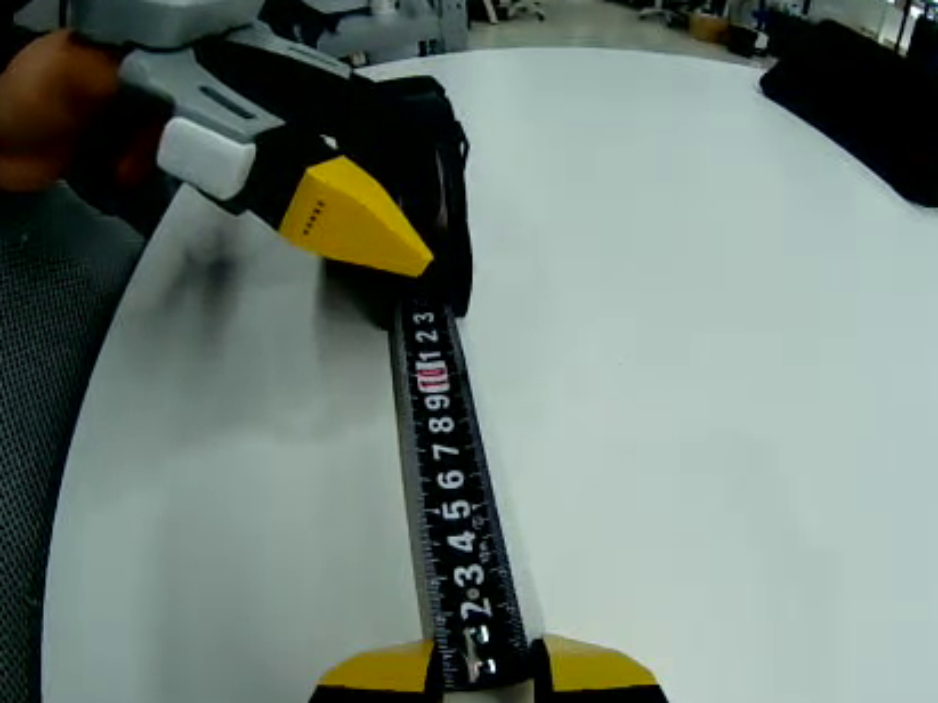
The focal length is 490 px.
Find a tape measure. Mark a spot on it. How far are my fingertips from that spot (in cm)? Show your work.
Where the fingertips would meet: pixel (488, 635), depth ≈ 12.5 cm
Tape measure: pixel (462, 560), depth ≈ 12.5 cm
Ahead = object depth - fingertip depth = 12.5 - 12.5 = 0.0 cm
Right of the fingertips ≈ -0.7 cm
Down from the fingertips ≈ -2.3 cm
Distance = √(ahead² + right² + down²) = √(0.0² + (-0.7)² + (-2.3)²) = 2.4 cm
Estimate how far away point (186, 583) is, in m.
0.14
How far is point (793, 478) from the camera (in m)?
0.15
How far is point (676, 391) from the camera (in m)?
0.17
